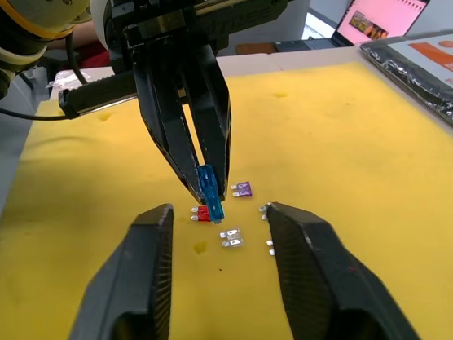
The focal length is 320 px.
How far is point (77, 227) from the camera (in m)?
0.29
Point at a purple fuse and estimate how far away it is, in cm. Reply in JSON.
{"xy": [242, 190], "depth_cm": 32.1}
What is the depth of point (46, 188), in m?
0.33
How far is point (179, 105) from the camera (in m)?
0.13
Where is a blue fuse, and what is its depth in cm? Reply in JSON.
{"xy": [205, 171], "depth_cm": 11.2}
